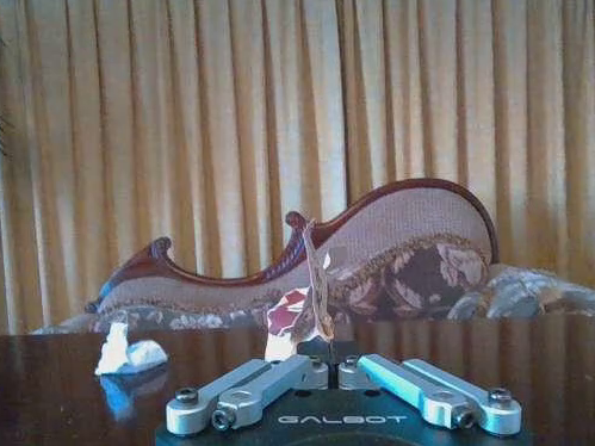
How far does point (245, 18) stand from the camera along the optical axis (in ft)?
7.96

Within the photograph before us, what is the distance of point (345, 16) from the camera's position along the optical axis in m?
2.41

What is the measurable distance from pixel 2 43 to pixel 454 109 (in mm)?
2390

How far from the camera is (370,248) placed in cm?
181.5

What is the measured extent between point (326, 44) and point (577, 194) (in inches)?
59.21

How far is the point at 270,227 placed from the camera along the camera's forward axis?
96.82 inches

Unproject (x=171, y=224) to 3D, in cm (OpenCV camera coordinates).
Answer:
(-66.6, 1.0, 247.7)

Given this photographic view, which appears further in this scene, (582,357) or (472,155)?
(472,155)

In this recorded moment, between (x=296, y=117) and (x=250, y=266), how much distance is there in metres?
0.81

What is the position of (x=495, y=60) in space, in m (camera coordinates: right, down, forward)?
(1.010, -0.830, 2.387)

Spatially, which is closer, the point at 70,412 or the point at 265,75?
the point at 70,412

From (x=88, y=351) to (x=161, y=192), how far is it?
1.89 metres

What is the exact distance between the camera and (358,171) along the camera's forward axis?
2439 mm

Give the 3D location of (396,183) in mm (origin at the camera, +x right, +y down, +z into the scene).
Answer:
(405, -163, 1911)

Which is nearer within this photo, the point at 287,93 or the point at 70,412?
the point at 70,412

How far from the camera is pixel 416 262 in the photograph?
1.61 metres

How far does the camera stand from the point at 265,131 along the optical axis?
2440 mm

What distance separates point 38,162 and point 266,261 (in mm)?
1333

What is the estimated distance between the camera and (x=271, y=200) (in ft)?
8.05

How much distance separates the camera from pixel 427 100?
242.9 cm

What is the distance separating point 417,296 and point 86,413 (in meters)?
1.30
